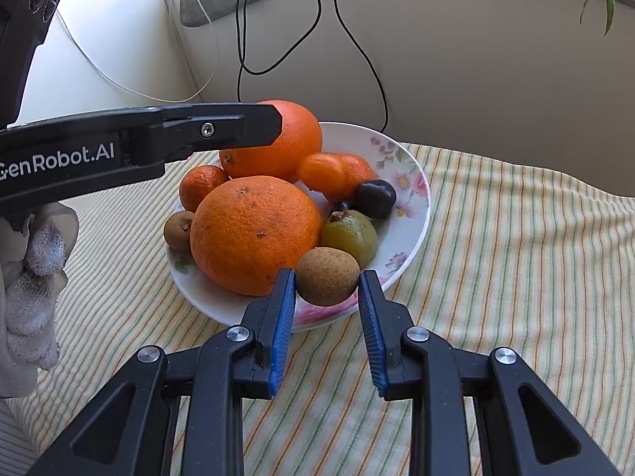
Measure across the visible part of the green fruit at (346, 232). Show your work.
Physical size ≈ 3.1 cm
Endpoints: (326, 221), (376, 249)
Size in pixels = √((376 - 326)² + (249 - 221)²) = 57 px
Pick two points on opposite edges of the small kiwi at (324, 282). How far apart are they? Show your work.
Physical size ≈ 2.4 cm
Endpoints: (320, 306), (332, 248)
Size in pixels = √((332 - 320)² + (306 - 248)²) = 59 px
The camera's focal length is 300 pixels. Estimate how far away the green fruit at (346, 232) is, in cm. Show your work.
Depth = focal length · physical size / size in pixels = 300 · 3.1 / 57 = 16.3 cm
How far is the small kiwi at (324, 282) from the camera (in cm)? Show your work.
Depth = focal length · physical size / size in pixels = 300 · 2.4 / 59 = 12.2 cm
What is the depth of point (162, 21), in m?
0.452
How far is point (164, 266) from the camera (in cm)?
20.6
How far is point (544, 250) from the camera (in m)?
0.156
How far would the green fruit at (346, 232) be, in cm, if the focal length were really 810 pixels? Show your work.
Depth = focal length · physical size / size in pixels = 810 · 3.1 / 57 = 44.1 cm
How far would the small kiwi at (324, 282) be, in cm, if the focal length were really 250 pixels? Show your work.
Depth = focal length · physical size / size in pixels = 250 · 2.4 / 59 = 10.2 cm
